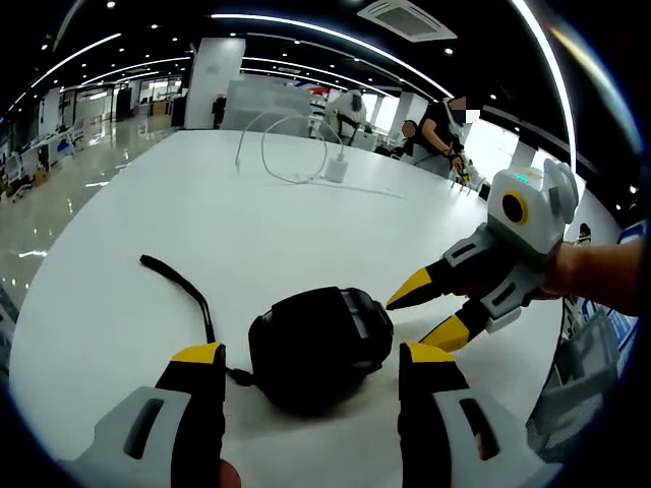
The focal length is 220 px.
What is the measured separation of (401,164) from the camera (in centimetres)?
113.1

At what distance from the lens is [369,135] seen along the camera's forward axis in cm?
297.7

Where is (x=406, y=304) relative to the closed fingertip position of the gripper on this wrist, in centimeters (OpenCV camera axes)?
(7.3, -0.6, 6.0)

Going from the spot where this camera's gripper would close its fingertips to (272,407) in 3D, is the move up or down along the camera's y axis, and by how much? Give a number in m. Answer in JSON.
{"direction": "down", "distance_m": 0.058}

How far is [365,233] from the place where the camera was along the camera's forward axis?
349mm

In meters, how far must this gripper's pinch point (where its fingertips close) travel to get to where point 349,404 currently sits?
0.072

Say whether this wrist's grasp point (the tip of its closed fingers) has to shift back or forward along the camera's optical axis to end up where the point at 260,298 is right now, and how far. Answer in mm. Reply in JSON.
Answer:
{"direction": "forward", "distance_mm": 83}

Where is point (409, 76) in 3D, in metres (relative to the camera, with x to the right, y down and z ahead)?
(2.191, -4.168, 3.735)

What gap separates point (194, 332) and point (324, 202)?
32.0 cm

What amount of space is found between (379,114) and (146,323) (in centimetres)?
691.8

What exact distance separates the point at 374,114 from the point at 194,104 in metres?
5.004

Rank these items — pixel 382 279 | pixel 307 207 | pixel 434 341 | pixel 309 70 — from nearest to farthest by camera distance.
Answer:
pixel 434 341 → pixel 382 279 → pixel 307 207 → pixel 309 70

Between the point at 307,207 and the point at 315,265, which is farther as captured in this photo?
the point at 307,207

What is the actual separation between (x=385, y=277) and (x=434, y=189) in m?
0.781

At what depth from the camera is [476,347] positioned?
20.0 centimetres

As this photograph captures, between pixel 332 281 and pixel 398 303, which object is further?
pixel 332 281

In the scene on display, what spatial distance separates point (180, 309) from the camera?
160mm

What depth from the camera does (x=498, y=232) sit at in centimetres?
14.5

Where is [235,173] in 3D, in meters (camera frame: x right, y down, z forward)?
(-0.185, -0.158, 0.425)

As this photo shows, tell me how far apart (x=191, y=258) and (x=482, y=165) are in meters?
5.976

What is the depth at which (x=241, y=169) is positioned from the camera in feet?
1.473

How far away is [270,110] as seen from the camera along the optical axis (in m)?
0.940

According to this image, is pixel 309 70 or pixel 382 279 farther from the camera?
pixel 309 70

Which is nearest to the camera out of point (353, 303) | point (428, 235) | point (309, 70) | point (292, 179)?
point (353, 303)

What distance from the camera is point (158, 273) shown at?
0.179 m

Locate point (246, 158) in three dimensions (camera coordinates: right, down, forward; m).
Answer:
(-0.200, -0.238, 0.526)

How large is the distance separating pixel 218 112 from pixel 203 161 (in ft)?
15.626
